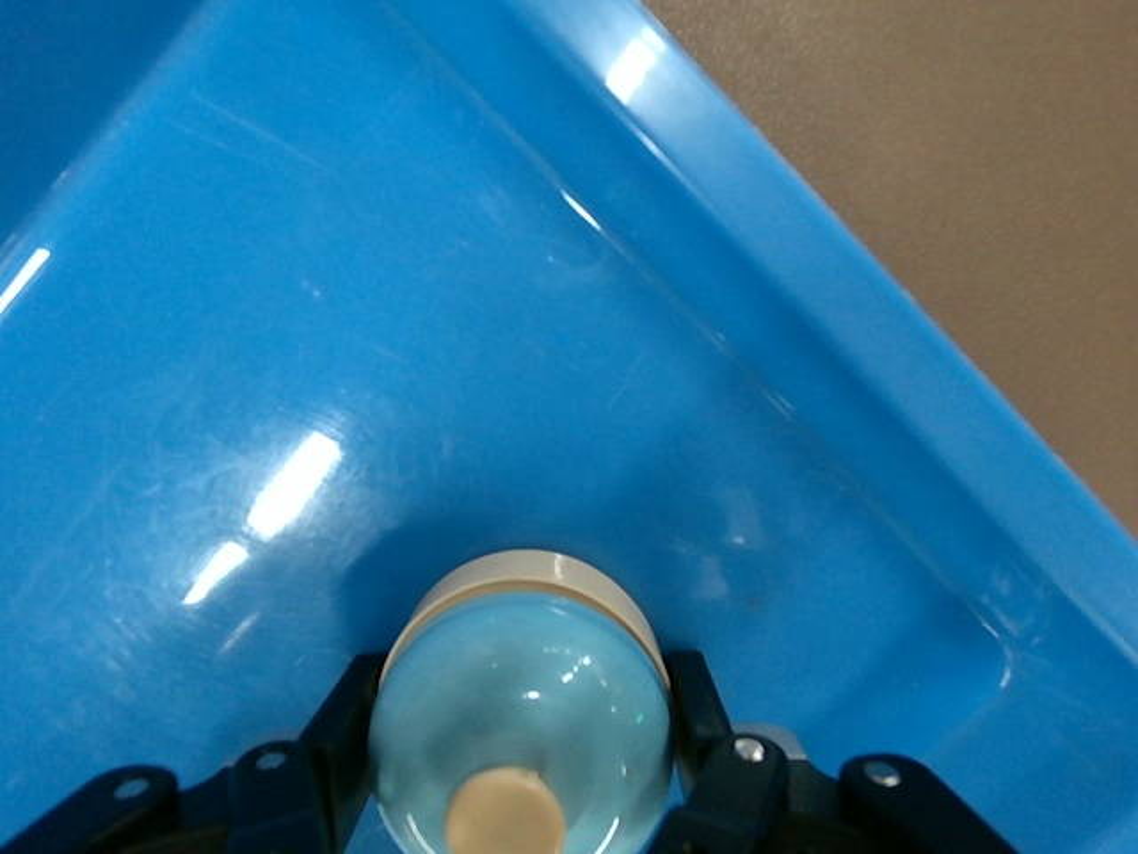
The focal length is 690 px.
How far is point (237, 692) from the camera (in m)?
0.157
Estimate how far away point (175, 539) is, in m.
0.149
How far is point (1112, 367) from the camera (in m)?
0.144
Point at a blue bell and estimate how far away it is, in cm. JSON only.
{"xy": [520, 712], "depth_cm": 11.2}
